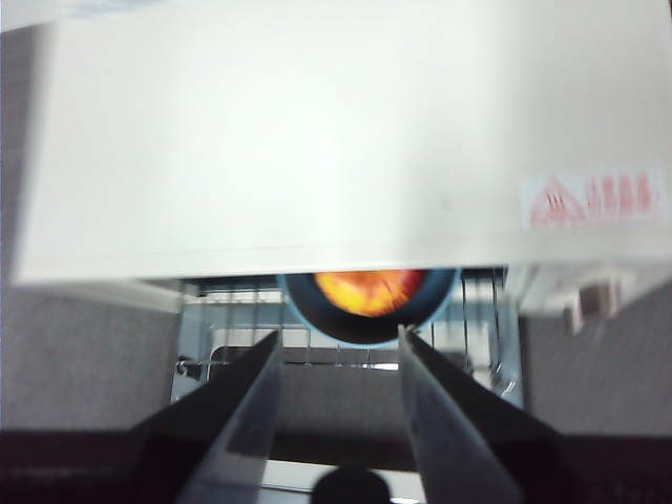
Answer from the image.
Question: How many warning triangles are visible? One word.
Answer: One

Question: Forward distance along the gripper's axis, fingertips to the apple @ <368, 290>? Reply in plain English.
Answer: Looking down the gripper's axis, the fingertips are behind the apple @ <368, 290> by 14.3 centimetres.

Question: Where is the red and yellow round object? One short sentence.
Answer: It is in the blue bowl.

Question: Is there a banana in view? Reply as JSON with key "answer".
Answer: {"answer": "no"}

